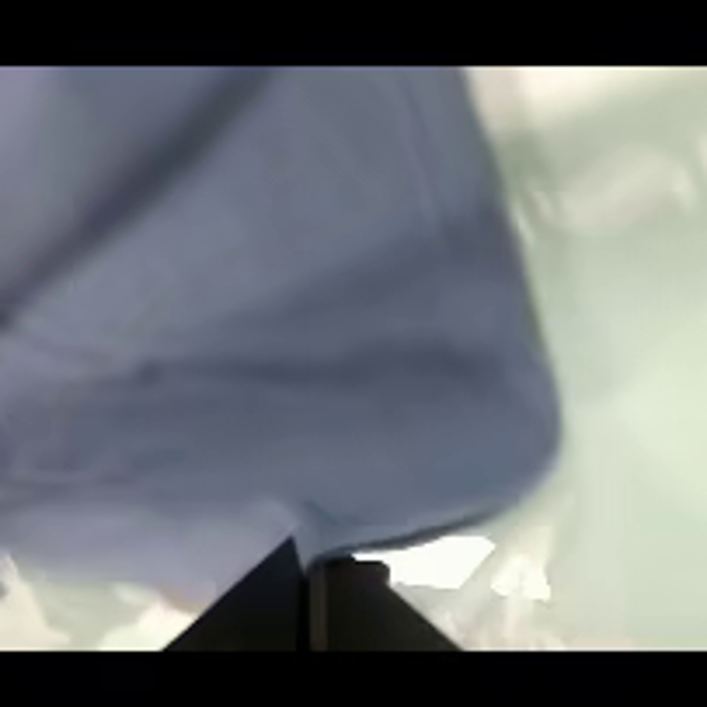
Seen from the camera, the spot at x=235, y=137 lies at a depth of 23 cm.
Along the camera's viewing axis, the spot at x=471, y=423 is 23 cm out.
The straight-line distance between the spot at x=325, y=308 and the spot at x=545, y=280 is 7 cm.
Of the spot at x=545, y=280 and the spot at x=249, y=203, the more distant from the viewpoint is the spot at x=249, y=203.
Measured from the camera, the spot at x=395, y=102 is 20 cm away.
The distance between the lens and the spot at x=576, y=416 is 21 cm.
